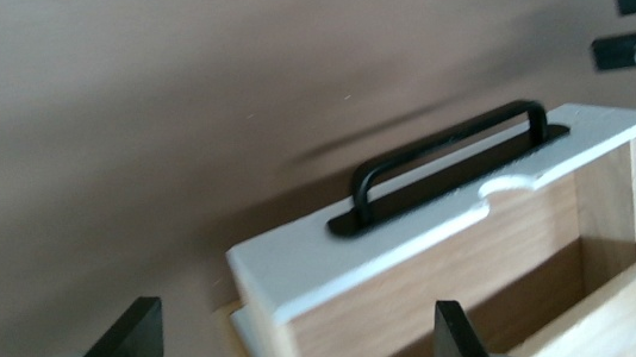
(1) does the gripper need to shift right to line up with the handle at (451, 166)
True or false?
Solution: True
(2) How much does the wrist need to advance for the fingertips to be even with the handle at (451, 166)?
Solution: About 165 mm along the axis.
